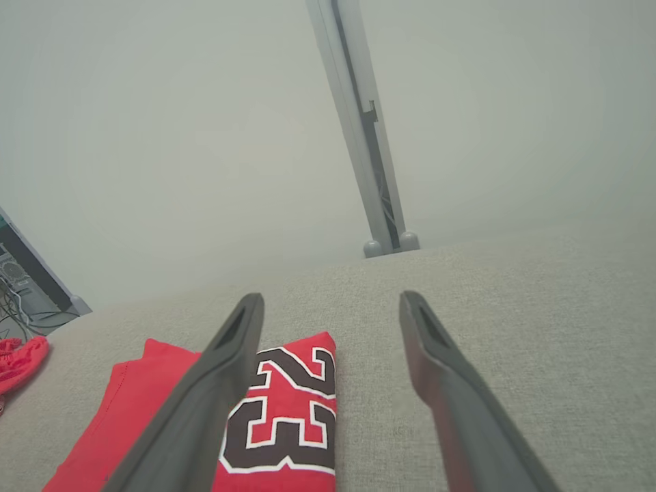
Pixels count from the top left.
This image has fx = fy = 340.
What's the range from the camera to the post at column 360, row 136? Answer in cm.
Its depth is about 63.1 cm.

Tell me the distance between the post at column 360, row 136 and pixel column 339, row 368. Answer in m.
About 0.480 m apart.

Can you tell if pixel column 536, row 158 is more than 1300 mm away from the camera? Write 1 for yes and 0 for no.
0

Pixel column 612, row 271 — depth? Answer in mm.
Pixel column 612, row 271 sits about 266 mm away.

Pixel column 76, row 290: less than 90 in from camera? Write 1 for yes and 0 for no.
1

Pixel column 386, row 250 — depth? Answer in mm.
It's roughly 737 mm from the lens.

